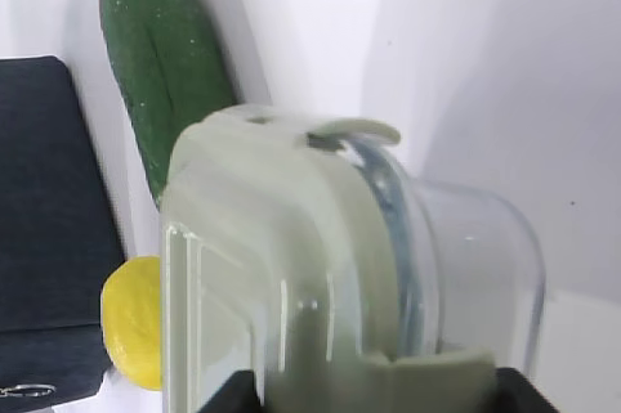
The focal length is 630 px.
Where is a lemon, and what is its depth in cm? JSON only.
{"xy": [137, 322], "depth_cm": 29.8}
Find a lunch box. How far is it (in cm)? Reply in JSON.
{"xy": [313, 317], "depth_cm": 9.4}
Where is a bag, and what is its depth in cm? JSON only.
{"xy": [28, 225], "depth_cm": 38.8}
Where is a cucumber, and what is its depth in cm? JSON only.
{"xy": [171, 73], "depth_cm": 24.7}
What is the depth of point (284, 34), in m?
0.239
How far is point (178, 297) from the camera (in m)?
0.149
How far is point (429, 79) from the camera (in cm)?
18.1
